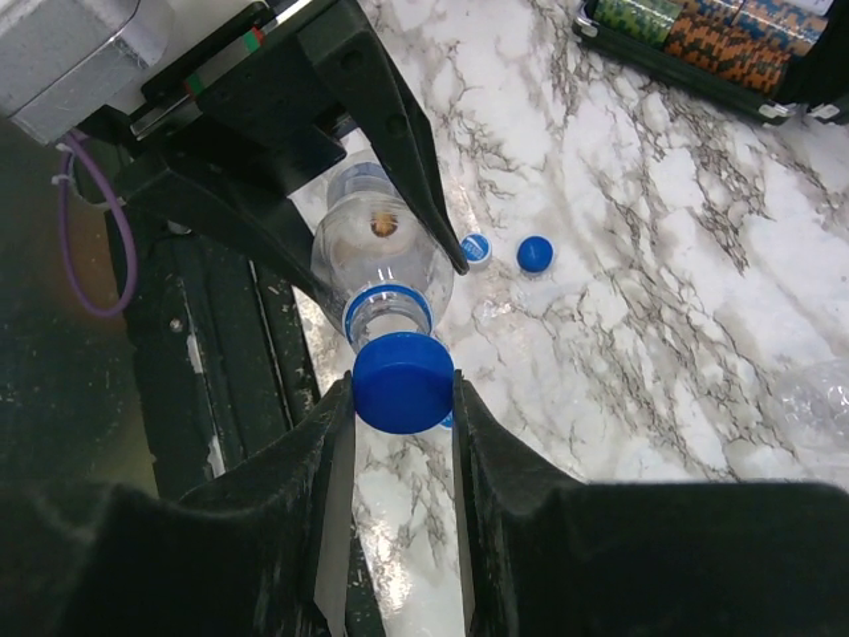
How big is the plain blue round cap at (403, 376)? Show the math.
Actual span: about 2.9 cm
Edge pixels: (403, 332), (403, 433)
Span in the image = 433 - 332 = 101 px
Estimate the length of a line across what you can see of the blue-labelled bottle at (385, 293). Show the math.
Actual span: about 5.8 cm
Edge pixels: (327, 313), (453, 271)
Span in the image = sqrt((453 - 327)^2 + (313 - 271)^2) = 133 px
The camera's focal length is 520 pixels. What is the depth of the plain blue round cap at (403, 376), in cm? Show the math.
Distance = focal length * actual span / span in the image = 520 * 2.9 / 101 = 14.9 cm
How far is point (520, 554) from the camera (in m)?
0.05
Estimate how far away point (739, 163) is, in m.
0.46
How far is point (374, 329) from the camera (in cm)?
16.6
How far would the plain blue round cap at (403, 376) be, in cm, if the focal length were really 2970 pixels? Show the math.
Distance = focal length * actual span / span in the image = 2970 * 2.9 / 101 = 85.3 cm
